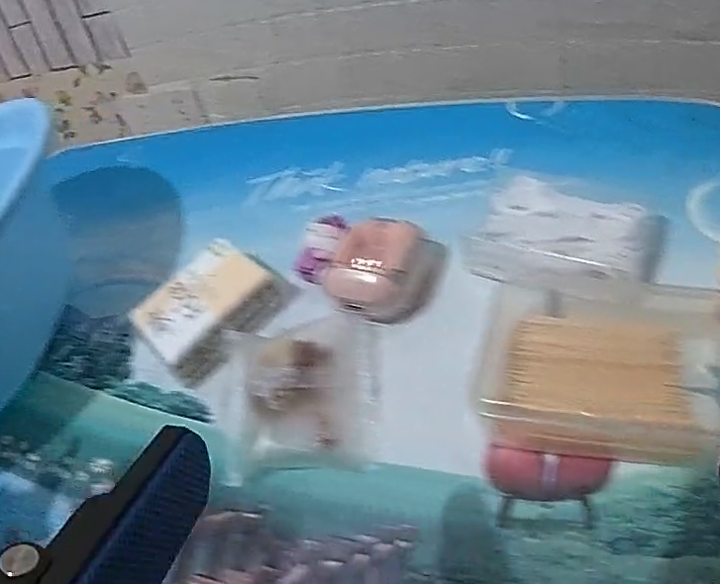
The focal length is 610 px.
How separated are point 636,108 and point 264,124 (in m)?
0.248

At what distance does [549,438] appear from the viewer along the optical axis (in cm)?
20.5

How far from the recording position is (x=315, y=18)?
78.2 cm

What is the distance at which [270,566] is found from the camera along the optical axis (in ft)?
0.662

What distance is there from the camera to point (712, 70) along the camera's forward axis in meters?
0.644

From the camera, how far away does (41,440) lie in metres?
0.272

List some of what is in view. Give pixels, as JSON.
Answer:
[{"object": "clear box", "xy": [607, 375]}]

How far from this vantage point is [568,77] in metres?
0.732

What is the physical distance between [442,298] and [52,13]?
998mm

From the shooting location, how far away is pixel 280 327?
0.913ft

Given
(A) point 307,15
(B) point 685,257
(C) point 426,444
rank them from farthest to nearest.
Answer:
(A) point 307,15
(B) point 685,257
(C) point 426,444

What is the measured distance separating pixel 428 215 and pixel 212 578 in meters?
0.198

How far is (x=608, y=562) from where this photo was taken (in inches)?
6.66

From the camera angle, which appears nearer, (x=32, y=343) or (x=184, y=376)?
(x=184, y=376)

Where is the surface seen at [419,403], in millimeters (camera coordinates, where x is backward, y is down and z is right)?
(-232, 43, 22)

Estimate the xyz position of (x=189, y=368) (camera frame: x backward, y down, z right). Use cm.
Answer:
(-26.2, 3.4, -7.6)

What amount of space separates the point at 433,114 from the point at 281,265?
0.141m

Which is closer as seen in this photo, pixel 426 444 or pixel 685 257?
pixel 426 444
